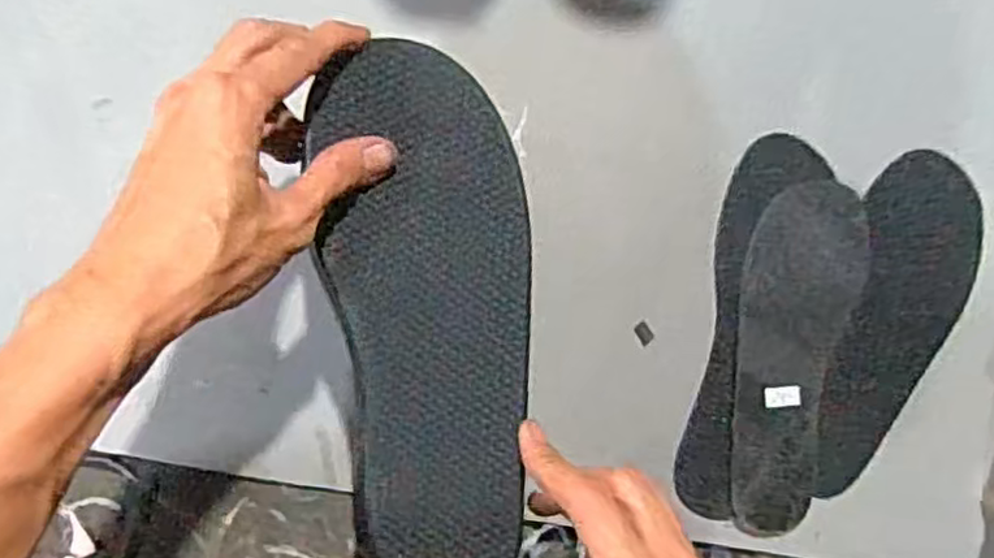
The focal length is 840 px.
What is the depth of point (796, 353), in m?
0.55
